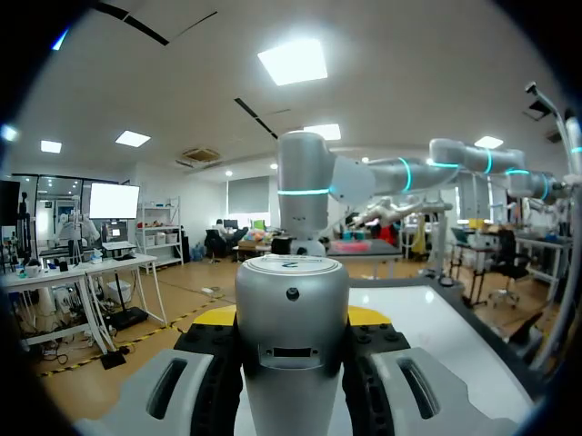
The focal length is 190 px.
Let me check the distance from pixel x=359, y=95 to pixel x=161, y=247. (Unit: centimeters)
515.5 cm
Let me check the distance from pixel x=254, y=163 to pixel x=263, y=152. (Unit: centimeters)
53.2 cm
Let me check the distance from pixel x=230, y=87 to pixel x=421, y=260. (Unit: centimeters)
471.0 cm
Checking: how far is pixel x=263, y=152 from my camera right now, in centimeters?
411.7 cm
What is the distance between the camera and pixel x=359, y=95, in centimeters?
200.0 cm
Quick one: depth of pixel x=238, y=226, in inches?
214.6 in
